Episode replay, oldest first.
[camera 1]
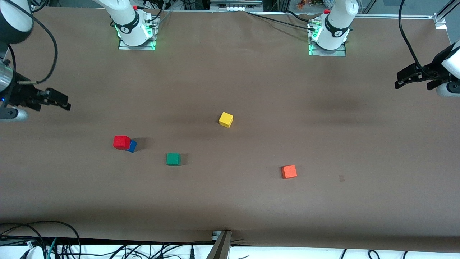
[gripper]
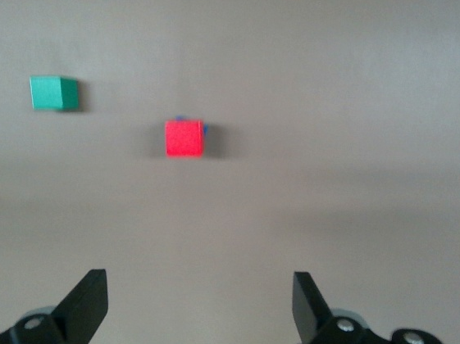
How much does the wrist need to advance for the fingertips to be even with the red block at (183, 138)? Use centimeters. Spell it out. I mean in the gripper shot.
thirty-one centimetres
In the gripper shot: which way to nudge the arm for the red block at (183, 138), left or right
left
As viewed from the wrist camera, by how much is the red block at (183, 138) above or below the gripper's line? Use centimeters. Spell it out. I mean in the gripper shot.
up: six centimetres
